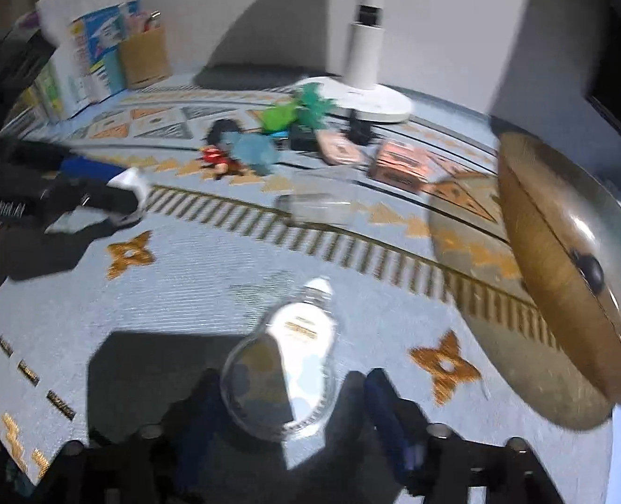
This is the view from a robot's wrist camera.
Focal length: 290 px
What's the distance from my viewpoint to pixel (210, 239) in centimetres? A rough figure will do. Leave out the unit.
17
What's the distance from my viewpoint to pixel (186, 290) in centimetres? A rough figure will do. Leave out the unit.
15
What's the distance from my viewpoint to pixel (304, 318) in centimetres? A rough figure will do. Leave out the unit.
12
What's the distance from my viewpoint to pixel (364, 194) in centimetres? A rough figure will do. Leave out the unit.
22
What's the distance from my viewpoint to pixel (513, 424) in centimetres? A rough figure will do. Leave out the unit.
11
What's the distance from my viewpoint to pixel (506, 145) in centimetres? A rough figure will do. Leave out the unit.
16
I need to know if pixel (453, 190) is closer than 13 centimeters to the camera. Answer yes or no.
No
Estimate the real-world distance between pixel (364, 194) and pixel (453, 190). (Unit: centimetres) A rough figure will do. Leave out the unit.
9
